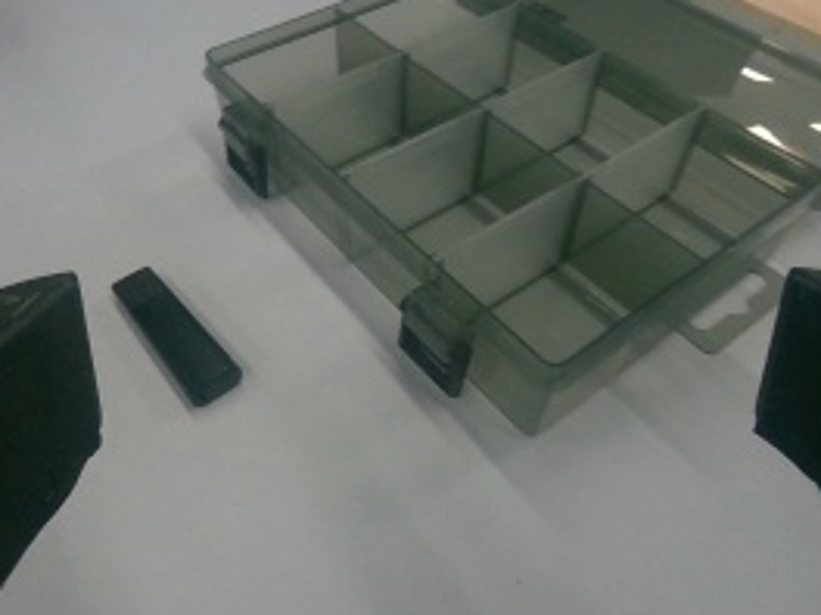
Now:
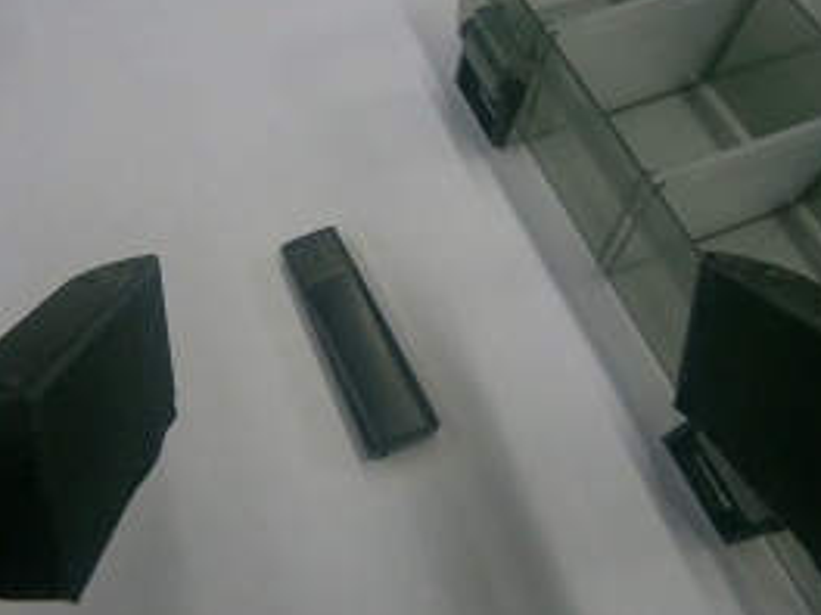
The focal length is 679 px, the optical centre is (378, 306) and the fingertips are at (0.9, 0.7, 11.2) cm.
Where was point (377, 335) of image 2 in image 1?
[191, 328]
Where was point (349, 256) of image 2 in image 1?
[163, 283]
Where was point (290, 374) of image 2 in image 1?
[130, 369]
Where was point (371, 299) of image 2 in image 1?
[183, 307]
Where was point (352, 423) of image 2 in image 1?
[180, 389]
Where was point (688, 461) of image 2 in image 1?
[416, 352]
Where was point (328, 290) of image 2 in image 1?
[149, 306]
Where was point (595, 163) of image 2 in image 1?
[330, 197]
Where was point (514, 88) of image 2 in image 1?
[258, 151]
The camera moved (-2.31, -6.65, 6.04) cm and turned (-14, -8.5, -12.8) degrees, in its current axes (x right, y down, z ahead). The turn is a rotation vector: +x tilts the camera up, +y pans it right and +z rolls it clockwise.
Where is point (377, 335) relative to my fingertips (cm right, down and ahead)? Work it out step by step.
In image 1: (191, 328)
Lens distortion: small
With the camera's turn undone = (191, 328) rotated by (14, 8.5, 12.8) degrees = (310, 131)
Disparity in y = 131 - 335 = -204 px
Pixels from centre = 131 - 306 = -175 px
Depth = (focal length · move down - pixels from centre · move ahead) / disparity = (679 · (-6.65) - (-175) · 6.04) / (-204) = (-4515.35 - (-1057)) / (-204) = -3458.35 / (-204) = 17.0 cm
Right of the camera = (x - centre x) · depth / focal length = (377 - 378) · 17.0 / 679 = 0.0 cm
Down from the camera = (y - centre y) · depth / focal length = (335 - 306) · 17.0 / 679 = 0.7 cm
From the fingertips = (right, down, depth) - fingertips = (0.0, 0.7, 17.0) - (0.9, 0.7, 11.2) = (-0.9, 0.0, 5.8) cm
Would closing now pinch that exact spot? no
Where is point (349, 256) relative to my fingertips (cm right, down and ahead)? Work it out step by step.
In image 1: (163, 283)
Lens distortion: small
With the camera's turn undone = (163, 283) rotated by (14, 8.5, 12.8) degrees = (291, 80)
Disparity in y = 80 - 256 = -176 px
Pixels from centre = 80 - 306 = -226 px
Depth = (focal length · move down - pixels from centre · move ahead) / disparity = (679 · (-6.65) - (-226) · 6.04) / (-176) = (-4515.35 - (-1365.04)) / (-176) = -3150.31 / (-176) = 17.9 cm
Right of the camera = (x - centre x) · depth / focal length = (349 - 378) · 17.9 / 679 = -0.8 cm
Down from the camera = (y - centre y) · depth / focal length = (256 - 306) · 17.9 / 679 = -1.3 cm
From the fingertips = (right, down, depth) - fingertips = (-0.8, -1.3, 17.9) - (0.9, 0.7, 11.2) = (-1.7, -2.0, 6.7) cm
Would closing now pinch that exact spot? no
